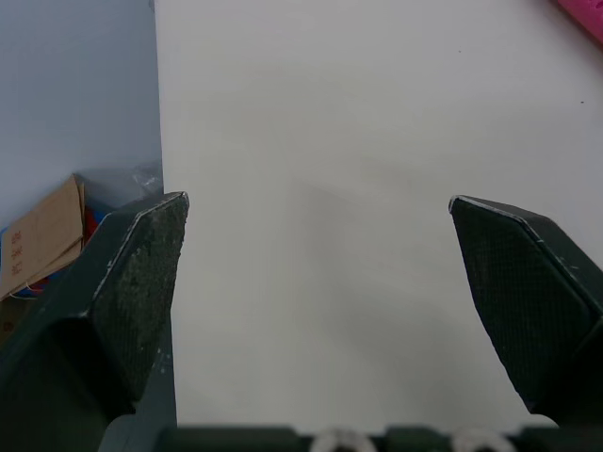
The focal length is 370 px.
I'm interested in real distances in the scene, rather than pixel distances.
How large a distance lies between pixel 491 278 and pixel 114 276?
0.242ft

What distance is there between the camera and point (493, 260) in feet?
0.258

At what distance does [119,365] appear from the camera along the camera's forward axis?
60mm

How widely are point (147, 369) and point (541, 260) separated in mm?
74

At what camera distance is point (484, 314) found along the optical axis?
3.24 inches

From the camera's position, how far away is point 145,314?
6.8 centimetres

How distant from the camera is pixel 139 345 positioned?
0.219 feet

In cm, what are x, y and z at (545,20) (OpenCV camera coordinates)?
(10.8, -9.0, 16.2)

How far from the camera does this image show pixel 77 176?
85.3 cm

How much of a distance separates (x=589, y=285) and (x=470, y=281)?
0.035 meters

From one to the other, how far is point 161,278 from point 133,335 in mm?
14

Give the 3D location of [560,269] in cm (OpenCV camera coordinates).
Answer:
(4.2, 0.7, 6.0)

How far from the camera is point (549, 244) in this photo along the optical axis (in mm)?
64

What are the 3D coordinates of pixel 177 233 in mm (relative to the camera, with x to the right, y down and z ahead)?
(-30, 2, 89)

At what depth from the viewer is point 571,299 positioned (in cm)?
5.7

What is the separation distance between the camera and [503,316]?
0.075m
